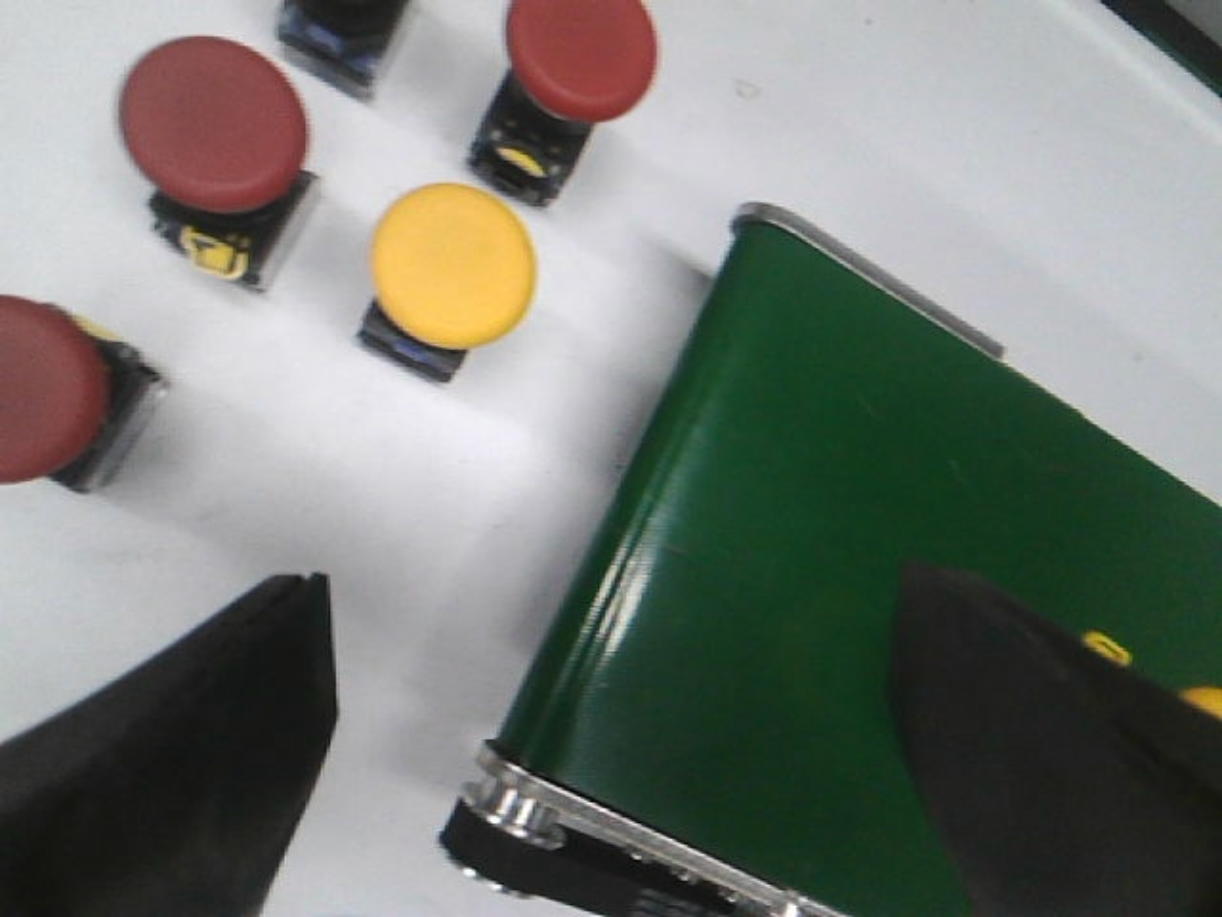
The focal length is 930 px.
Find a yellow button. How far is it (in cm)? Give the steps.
Pixel: (451, 256)
Endpoints: (452, 184), (452, 348)
Size in the image = 348 - 184 = 164 px
Physical size ≈ 3.8 cm
Distance from the camera = focal length × physical size / size in the image = 930 × 3.8 / 164 = 21.5 cm
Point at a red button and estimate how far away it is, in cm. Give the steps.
Pixel: (210, 113)
Endpoints: (213, 39), (213, 211)
Size in the image = 211 - 39 = 172 px
Physical size ≈ 3.7 cm
Distance from the camera = focal length × physical size / size in the image = 930 × 3.7 / 172 = 20.0 cm
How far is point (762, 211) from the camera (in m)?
0.244
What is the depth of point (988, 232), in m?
0.342
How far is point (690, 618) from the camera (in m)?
0.230
